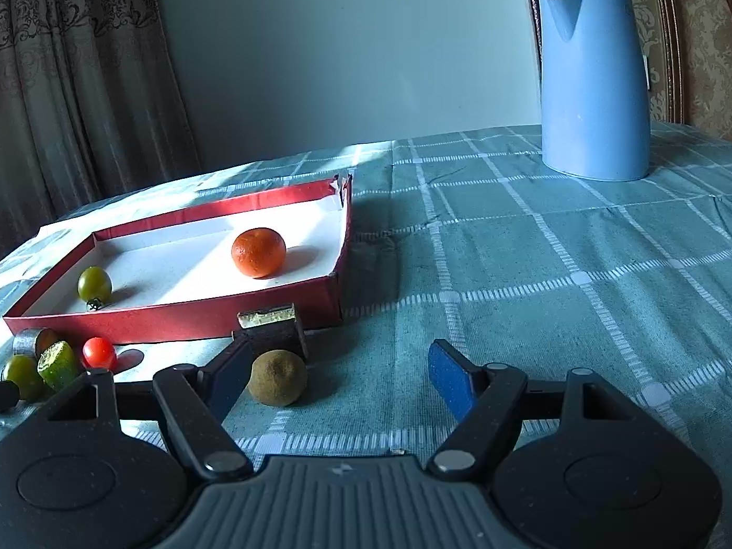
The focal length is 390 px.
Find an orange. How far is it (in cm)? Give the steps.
Position in the image: (259, 250)
Opposite edges: (233, 261), (284, 244)
Size in pixels = √((284 - 233)² + (261 - 244)²) = 54 px
Real size ≈ 4.2 cm
Distance from the camera = focal length × real size / size in pixels = 390 × 4.2 / 54 = 30.3 cm
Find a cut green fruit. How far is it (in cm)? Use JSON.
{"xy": [58, 365], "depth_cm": 20.5}
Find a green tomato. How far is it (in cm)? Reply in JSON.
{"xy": [93, 285], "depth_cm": 30.2}
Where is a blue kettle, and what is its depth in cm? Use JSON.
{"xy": [595, 99], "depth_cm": 33.6}
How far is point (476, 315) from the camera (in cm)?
21.8
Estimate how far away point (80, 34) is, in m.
0.848
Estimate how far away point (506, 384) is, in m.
0.082
